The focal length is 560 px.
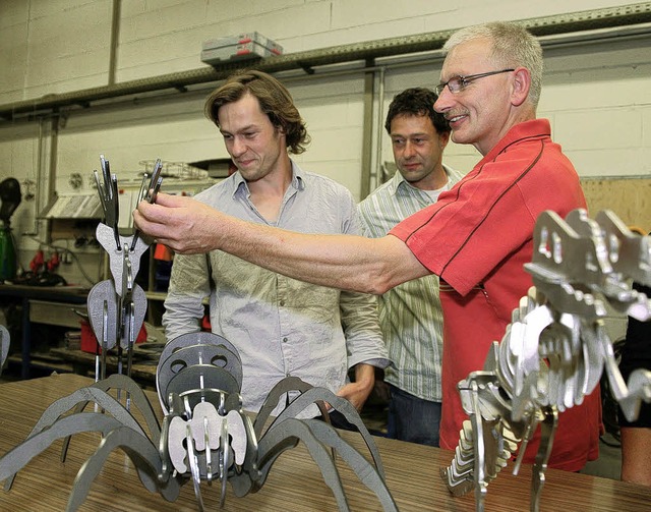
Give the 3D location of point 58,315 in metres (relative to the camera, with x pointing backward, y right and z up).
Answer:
(-3.78, -1.79, -0.40)

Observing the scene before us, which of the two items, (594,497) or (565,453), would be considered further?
(565,453)

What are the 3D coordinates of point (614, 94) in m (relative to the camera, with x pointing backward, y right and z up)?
(-2.67, 1.37, 0.77)

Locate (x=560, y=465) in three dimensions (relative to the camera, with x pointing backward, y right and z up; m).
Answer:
(-1.08, 0.45, -0.40)

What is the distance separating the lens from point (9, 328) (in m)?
4.37

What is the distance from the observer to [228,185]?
1.54 m

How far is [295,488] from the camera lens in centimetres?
89

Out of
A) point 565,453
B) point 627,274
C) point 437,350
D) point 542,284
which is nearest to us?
point 627,274

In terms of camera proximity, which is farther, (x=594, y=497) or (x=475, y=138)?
(x=475, y=138)

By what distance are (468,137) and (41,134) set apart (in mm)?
4819

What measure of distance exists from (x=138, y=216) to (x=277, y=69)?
283 cm

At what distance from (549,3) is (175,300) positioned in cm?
242

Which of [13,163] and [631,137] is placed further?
[13,163]

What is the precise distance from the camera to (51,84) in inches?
197

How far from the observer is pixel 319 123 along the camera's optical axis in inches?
139

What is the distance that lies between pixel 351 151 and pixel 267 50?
2.71ft

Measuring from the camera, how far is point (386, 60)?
3283 millimetres

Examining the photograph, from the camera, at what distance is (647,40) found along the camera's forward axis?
2.57m

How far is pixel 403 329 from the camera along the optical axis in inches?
73.0

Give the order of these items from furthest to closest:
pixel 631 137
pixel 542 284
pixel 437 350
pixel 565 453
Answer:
pixel 631 137 > pixel 437 350 > pixel 565 453 > pixel 542 284

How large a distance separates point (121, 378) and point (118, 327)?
150 millimetres

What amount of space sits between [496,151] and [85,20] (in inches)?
185

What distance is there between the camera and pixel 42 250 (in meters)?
4.82
